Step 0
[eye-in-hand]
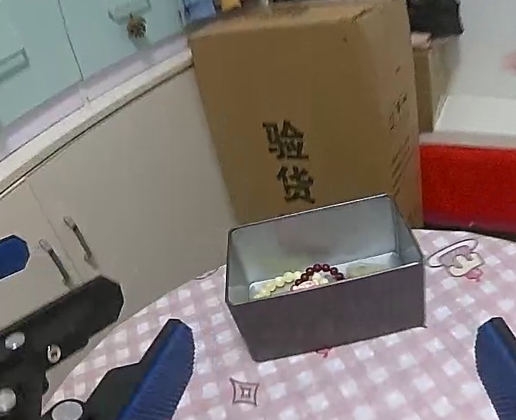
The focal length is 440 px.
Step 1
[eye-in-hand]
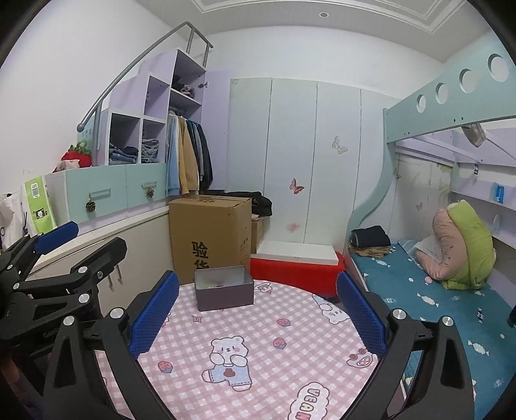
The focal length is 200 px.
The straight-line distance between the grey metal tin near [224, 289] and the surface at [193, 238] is 75 cm.
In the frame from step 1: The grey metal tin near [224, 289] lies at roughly 44 cm from the camera.
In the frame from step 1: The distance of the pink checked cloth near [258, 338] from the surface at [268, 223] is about 144 cm.
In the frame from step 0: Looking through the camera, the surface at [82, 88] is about 91 cm away.
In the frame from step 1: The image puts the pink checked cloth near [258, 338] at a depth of 36 cm.
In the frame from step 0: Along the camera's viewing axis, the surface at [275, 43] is 87 cm out.
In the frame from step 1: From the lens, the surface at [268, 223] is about 179 cm away.
